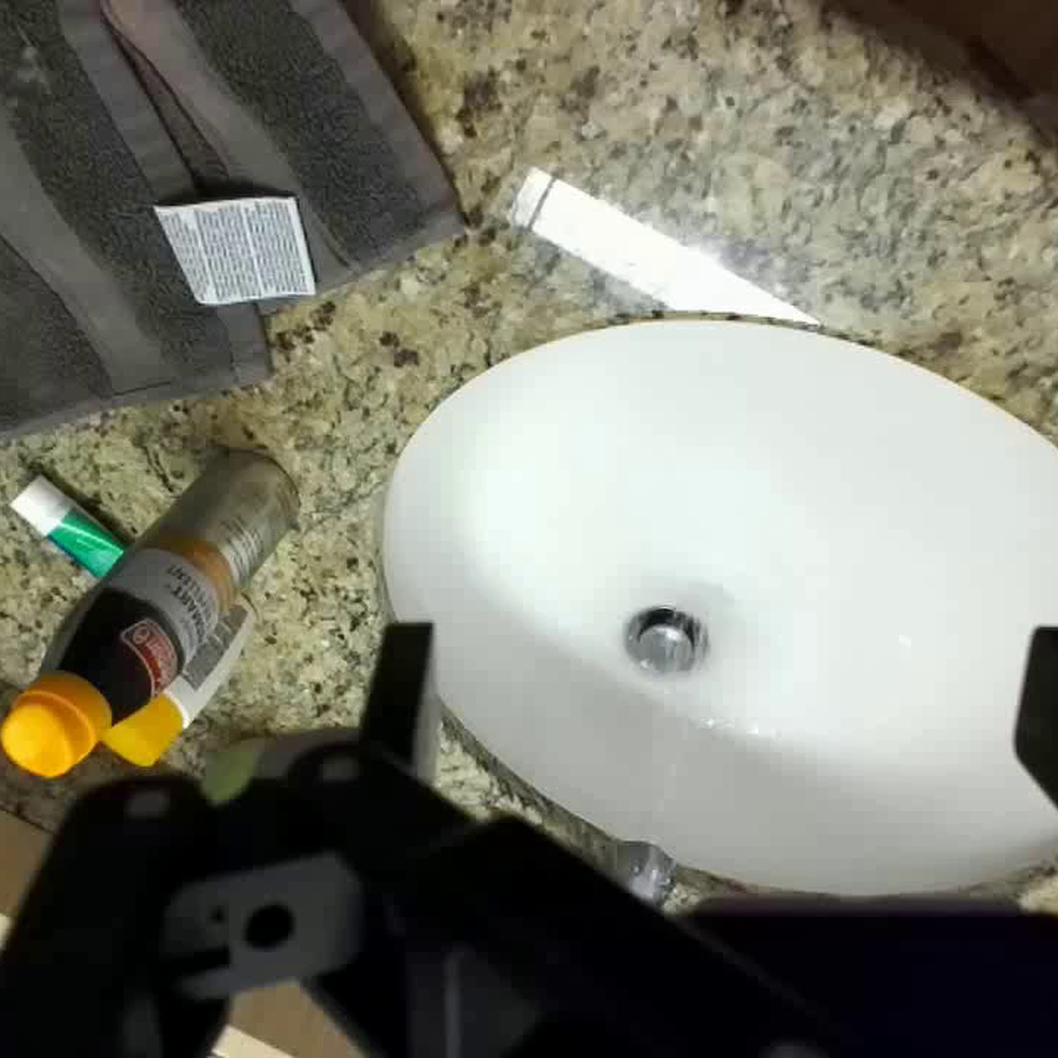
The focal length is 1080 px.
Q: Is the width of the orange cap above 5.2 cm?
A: nope
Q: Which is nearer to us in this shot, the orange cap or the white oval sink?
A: the orange cap
